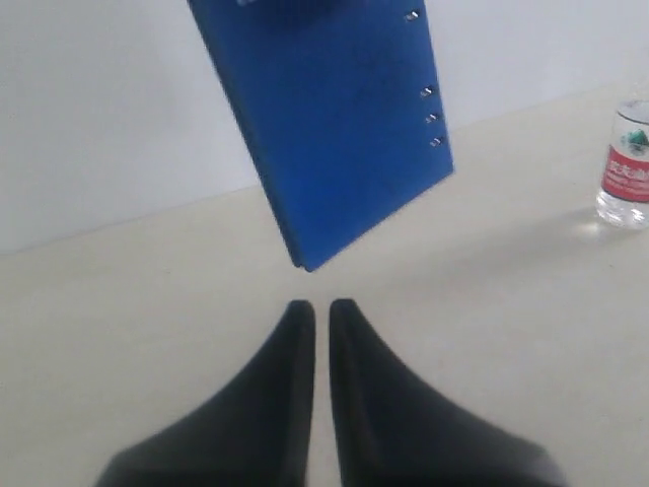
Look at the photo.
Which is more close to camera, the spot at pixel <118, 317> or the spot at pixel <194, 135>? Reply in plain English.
In this photo, of the spot at pixel <118, 317> and the spot at pixel <194, 135>, the one closer to the camera is the spot at pixel <118, 317>.

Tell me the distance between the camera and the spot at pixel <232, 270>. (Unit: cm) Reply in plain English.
The range from the camera to the spot at pixel <232, 270> is 57.0 cm.

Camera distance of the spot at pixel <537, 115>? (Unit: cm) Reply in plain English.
By my estimate, the spot at pixel <537, 115> is 86.1 cm from the camera.

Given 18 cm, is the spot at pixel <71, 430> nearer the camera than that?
No.

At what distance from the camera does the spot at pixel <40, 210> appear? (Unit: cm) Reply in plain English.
The spot at pixel <40, 210> appears at a camera distance of 59.7 cm.

